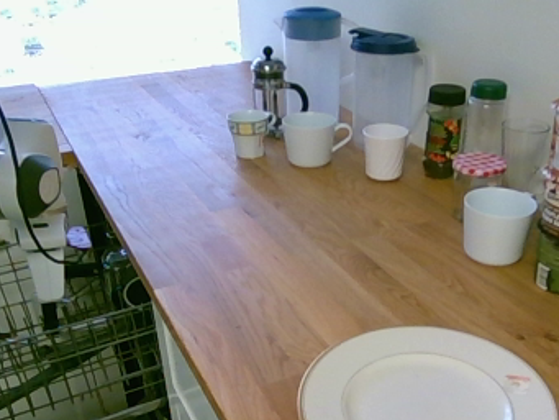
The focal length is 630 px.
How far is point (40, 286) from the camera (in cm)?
92.3
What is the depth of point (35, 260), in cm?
91.3
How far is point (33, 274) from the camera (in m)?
0.914
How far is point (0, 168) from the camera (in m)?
0.823
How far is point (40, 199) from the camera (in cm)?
85.6
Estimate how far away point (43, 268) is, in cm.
91.8
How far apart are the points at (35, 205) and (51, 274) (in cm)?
11.6
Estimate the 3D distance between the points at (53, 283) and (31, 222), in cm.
9.6
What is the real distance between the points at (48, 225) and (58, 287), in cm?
9.4
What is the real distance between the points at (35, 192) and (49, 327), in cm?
28.3
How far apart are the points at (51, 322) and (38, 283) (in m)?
0.138
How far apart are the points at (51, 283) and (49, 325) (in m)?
0.142
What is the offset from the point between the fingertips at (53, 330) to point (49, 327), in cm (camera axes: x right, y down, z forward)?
0.1, -0.6, -1.6
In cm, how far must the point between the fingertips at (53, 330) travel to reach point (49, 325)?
2.0
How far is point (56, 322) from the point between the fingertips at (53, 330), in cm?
2.4
